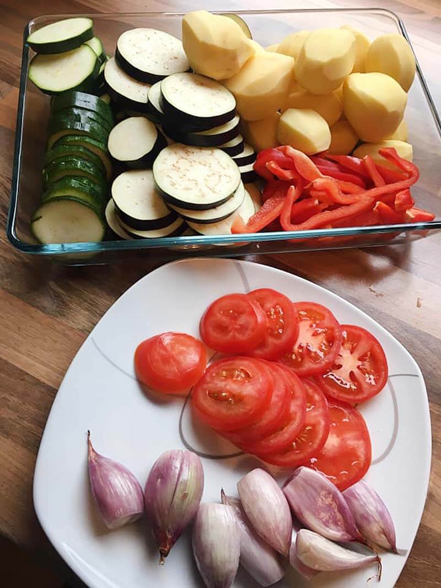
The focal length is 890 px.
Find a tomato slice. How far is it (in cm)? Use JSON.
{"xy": [344, 447], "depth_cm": 58.5}
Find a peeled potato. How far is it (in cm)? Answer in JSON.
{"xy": [214, 44], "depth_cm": 65.5}
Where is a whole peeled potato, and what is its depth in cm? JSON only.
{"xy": [373, 105], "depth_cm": 66.4}
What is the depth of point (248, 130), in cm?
69.1
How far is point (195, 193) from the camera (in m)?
0.632
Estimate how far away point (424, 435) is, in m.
0.597
